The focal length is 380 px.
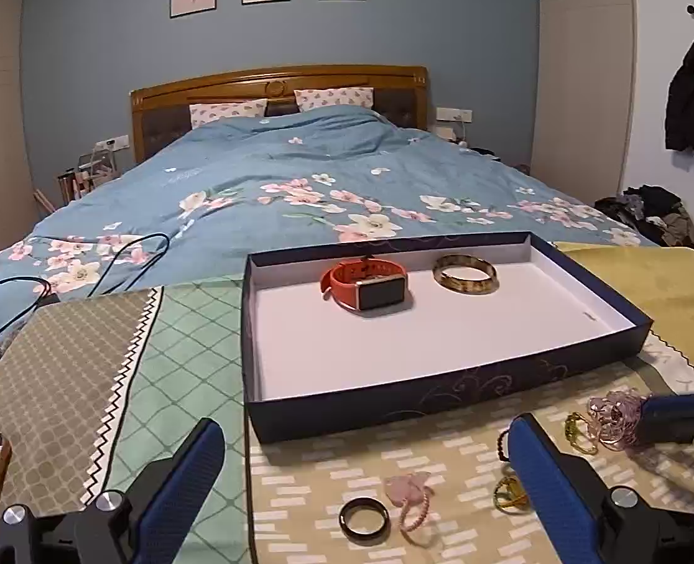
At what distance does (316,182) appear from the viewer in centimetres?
91.8

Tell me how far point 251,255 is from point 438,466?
23.9cm

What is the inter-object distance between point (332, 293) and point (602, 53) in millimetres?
2350

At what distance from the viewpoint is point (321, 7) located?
188.4 cm

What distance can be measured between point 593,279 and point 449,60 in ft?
7.789

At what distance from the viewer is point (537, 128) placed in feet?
7.760

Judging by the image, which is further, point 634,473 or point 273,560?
point 634,473

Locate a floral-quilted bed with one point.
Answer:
(300,188)

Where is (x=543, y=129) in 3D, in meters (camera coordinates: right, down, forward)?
(1.356, -1.101, 2.287)

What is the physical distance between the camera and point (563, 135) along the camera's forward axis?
6.855 feet

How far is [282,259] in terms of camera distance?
13.52 inches

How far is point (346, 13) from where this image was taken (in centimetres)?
192.2

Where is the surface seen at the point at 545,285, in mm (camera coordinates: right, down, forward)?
(196, 0, 343)

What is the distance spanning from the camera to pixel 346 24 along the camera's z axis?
195.9cm

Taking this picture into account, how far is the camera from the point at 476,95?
2261 millimetres

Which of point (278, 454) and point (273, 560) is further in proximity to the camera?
point (278, 454)

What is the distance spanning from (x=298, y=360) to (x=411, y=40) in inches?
95.90

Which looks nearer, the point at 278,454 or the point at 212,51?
the point at 278,454
